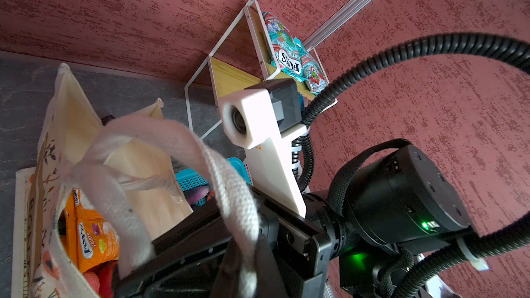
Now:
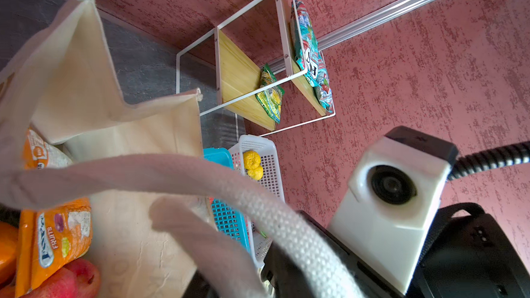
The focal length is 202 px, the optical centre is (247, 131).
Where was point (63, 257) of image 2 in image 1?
[101, 253]
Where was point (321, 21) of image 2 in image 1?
[307, 19]
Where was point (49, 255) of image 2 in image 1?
[90, 251]
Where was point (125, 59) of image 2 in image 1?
[141, 102]
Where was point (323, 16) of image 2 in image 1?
[306, 15]
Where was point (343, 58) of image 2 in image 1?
[341, 46]
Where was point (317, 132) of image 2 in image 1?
[331, 124]
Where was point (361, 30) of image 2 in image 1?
[351, 13]
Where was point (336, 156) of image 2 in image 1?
[355, 143]
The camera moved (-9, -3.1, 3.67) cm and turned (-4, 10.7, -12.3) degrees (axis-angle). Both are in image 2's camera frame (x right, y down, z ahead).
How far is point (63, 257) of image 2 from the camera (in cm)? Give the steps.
Same point in image 1: (101, 253)
Lens distortion: small, but non-square pixels can throw off triangulation
Estimated depth ≈ 20.4 cm
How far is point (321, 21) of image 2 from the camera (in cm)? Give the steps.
Same point in image 1: (307, 19)
Lens distortion: small, but non-square pixels can throw off triangulation
Estimated depth ≈ 64.8 cm
